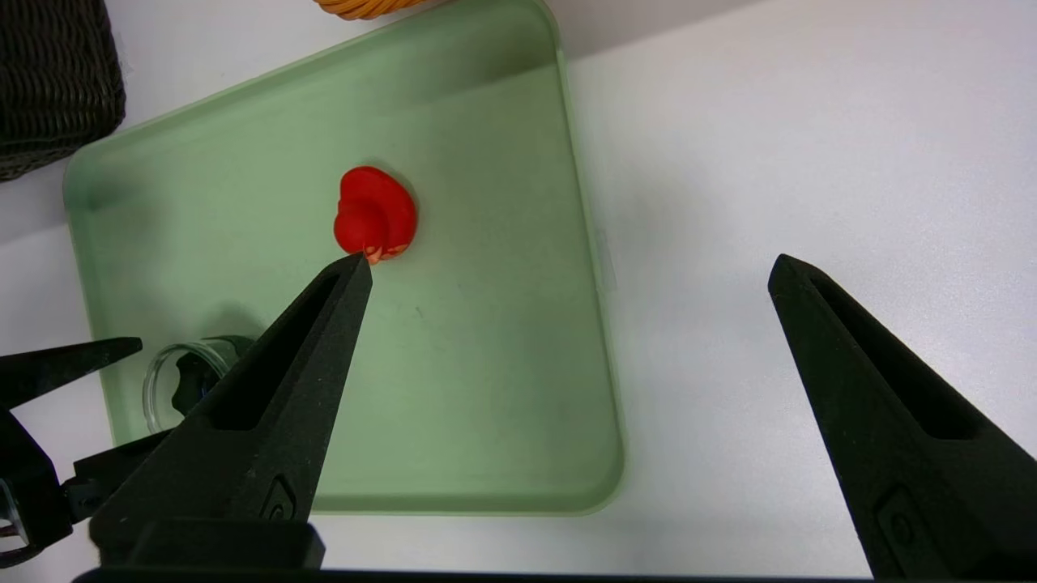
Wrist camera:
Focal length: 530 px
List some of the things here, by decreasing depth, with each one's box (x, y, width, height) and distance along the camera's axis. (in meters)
1. black wicker basket: [0, 0, 126, 181], 0.330 m
2. green tray: [65, 0, 558, 513], 0.294 m
3. red rubber duck: [334, 166, 83, 100], 0.274 m

